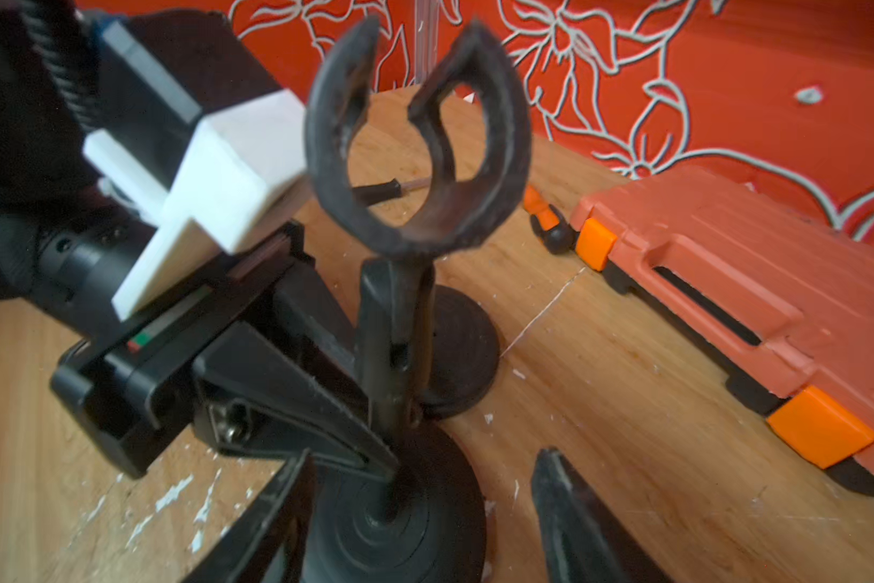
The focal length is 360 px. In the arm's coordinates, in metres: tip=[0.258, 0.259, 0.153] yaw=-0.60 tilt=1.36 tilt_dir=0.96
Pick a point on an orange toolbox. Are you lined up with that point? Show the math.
Orange toolbox: pixel (828, 324)
Where the gripper would land if it went straight down: below the image
Gap right in the image ≈ 0.276 m
Gap up in the image ≈ 0.128 m
Image right, in the arm's axes = (cos(yaw), sin(yaw)) = (cos(-0.60), sin(-0.60)) = (0.825, -0.565)
Image up, in the arm's axes = (-sin(yaw), cos(yaw)) = (0.565, 0.825)
Move = gap right × image right + gap up × image up = 0.276 × (0.825, -0.565) + 0.128 × (0.565, 0.825) = (0.300, -0.050) m
Target = tip + move = (0.258, 0.259) + (0.300, -0.050) = (0.558, 0.209) m
Distance to move = √(0.300² + (-0.050)²) = 0.304 m
Lined up (within 0.02 m)? 0.304 ≥ 0.02, so no
